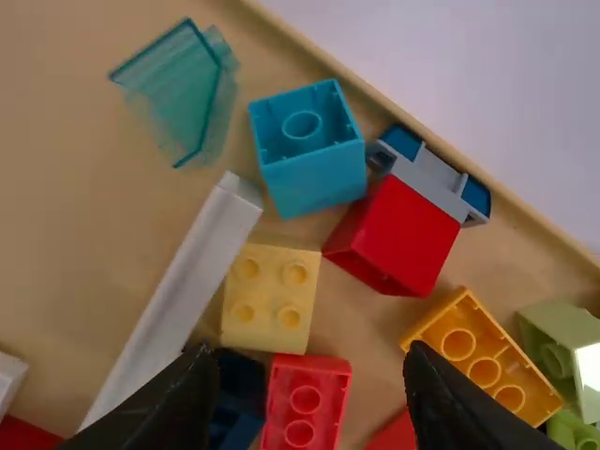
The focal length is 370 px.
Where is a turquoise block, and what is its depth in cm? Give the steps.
Pixel: (314, 179)
Endpoints: (292, 90), (326, 207)
Apparent span = sqrt((326 - 292)**2 + (207 - 90)**2) = 122 px
Actual span ~ 4.2 cm
Distance = focal length * actual span / apparent span = 370 * 4.2 / 122 = 12.7 cm
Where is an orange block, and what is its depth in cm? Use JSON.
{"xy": [481, 355], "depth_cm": 13.7}
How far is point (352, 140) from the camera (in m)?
0.11
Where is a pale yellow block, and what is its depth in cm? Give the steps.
Pixel: (270, 298)
Endpoints: (258, 350), (276, 235)
Apparent span = sqrt((276 - 258)**2 + (350 - 235)**2) = 116 px
Actual span ~ 4.5 cm
Distance = focal length * actual span / apparent span = 370 * 4.5 / 116 = 14.4 cm
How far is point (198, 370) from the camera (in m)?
0.08
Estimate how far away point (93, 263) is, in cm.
14.6
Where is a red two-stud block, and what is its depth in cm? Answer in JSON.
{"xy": [305, 403], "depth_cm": 14.8}
